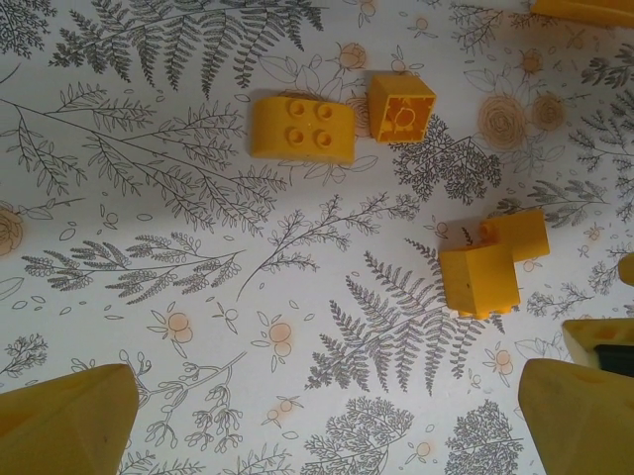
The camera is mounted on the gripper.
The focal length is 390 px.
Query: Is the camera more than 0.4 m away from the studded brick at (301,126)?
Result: nope
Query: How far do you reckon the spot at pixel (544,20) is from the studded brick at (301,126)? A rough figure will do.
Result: 0.22 m
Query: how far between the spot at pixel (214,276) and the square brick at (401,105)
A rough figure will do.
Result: 0.15 m
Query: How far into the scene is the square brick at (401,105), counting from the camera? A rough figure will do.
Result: 0.23 m
